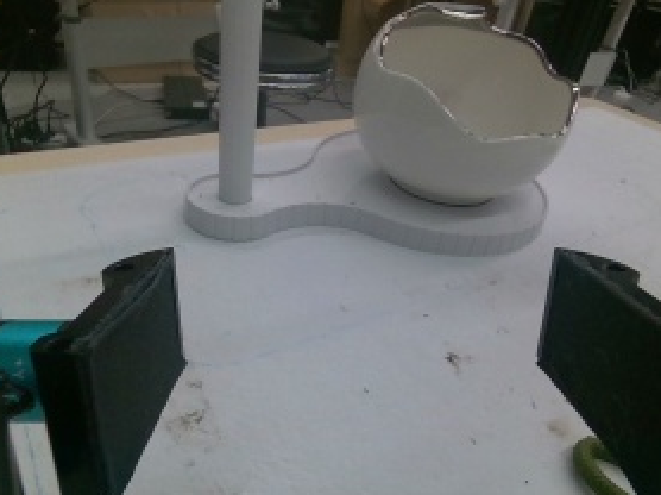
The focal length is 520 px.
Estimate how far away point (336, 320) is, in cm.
24.8
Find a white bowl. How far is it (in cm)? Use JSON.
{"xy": [464, 103], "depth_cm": 37.0}
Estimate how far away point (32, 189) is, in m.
0.312
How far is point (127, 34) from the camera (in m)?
1.621
